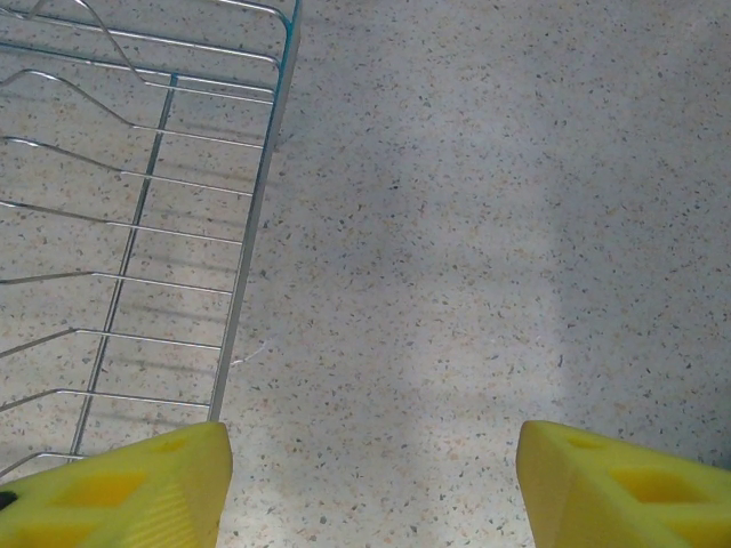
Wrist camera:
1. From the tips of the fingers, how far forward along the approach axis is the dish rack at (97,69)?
0.260 m
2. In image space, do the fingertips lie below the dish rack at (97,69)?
yes
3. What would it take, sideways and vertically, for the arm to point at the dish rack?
0.184 m to the left, then 0.067 m up
